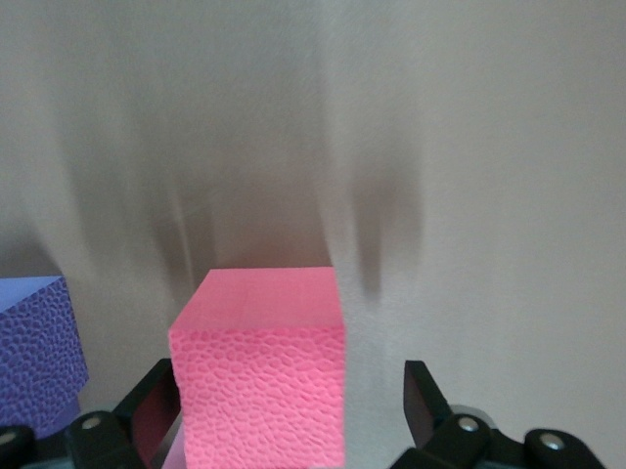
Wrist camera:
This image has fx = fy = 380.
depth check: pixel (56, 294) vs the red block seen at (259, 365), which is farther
pixel (56, 294)
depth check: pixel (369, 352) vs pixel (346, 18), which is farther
pixel (369, 352)
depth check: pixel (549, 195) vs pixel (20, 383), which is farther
pixel (549, 195)
